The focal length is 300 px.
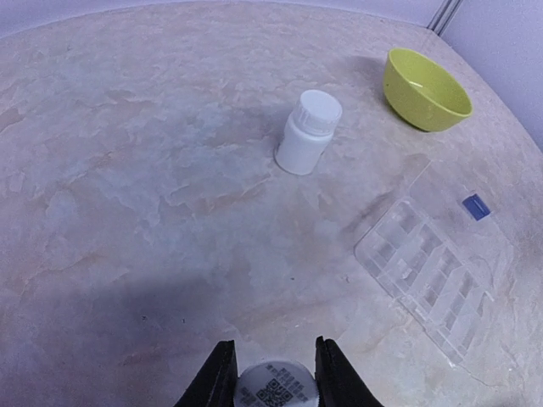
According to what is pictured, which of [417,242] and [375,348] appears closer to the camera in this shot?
[375,348]

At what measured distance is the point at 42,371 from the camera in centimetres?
11.2

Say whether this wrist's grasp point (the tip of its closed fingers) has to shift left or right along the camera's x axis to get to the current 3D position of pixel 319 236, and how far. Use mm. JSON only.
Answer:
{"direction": "right", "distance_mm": 30}

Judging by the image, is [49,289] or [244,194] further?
[244,194]

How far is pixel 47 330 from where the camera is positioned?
0.12 m

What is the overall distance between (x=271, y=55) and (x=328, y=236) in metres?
0.21

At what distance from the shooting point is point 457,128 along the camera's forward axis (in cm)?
33.0

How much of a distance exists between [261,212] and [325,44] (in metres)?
0.27

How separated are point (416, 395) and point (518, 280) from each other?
17.9 cm

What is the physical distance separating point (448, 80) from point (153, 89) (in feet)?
1.08

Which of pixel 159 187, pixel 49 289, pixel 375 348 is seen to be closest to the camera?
pixel 49 289

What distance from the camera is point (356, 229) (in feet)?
0.69

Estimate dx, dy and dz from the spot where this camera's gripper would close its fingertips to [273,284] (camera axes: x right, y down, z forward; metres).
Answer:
(-0.001, -0.003, 0.080)

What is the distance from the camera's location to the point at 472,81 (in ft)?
1.49

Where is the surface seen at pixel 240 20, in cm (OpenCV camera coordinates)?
(-4.1, -23.5, 33.4)

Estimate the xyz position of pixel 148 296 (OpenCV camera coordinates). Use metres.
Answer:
(-0.069, 0.051, 0.153)

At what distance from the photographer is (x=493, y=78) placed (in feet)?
1.73

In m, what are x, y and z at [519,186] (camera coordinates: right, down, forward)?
(0.338, -0.023, 0.312)

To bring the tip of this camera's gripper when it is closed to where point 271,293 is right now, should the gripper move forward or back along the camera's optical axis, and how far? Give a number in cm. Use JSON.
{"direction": "forward", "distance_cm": 7.7}

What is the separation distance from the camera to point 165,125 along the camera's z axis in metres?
0.22

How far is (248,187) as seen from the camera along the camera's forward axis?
0.20 m

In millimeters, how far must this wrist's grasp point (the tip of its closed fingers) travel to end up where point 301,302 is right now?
80

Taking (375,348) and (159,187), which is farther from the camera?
(159,187)

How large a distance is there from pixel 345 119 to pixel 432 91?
14.9 cm

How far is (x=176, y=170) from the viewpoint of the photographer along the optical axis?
19.9 cm

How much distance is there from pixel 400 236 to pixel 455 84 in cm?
22.2

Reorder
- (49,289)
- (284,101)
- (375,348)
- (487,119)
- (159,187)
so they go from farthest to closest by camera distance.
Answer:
(487,119) → (284,101) → (159,187) → (375,348) → (49,289)
